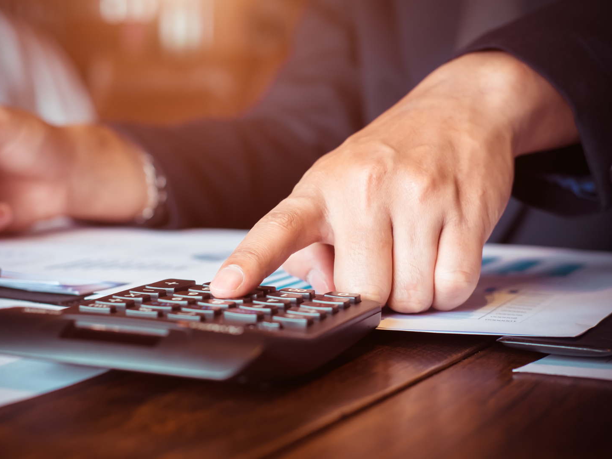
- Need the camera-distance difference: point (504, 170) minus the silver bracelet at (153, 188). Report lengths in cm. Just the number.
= -23.6
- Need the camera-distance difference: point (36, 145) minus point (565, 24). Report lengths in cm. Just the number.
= 15.1
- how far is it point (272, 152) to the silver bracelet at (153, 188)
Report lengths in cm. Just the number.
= 10.9
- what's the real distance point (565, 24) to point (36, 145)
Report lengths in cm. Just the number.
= 32.2
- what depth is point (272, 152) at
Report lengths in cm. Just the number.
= 61.8
